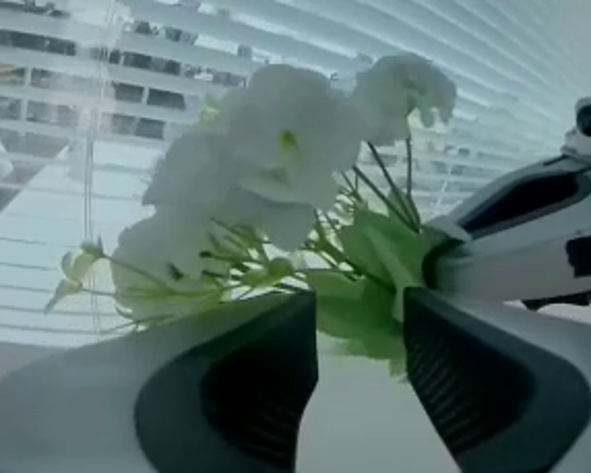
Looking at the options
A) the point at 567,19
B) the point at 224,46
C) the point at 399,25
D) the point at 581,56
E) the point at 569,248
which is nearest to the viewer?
the point at 569,248

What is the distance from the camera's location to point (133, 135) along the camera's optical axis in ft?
0.695

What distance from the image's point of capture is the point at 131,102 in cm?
19.8

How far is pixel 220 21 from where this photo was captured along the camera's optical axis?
0.604 ft

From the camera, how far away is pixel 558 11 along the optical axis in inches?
10.37

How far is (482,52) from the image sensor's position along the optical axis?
26.1cm

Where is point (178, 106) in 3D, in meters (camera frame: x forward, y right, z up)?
(0.210, -0.087, 0.089)

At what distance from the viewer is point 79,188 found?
22.2cm

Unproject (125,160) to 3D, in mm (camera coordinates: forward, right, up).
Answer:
(220, -127, 50)

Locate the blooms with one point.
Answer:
[290, 143]

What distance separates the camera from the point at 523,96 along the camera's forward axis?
1.053 feet

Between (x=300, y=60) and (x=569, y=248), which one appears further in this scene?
(x=300, y=60)

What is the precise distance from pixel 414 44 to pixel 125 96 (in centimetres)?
24.7

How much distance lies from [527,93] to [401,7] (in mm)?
259

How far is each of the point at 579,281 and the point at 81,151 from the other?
29.7cm

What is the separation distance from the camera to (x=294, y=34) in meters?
0.203

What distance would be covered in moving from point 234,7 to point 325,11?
7.1 cm

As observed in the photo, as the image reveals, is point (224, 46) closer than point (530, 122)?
Yes
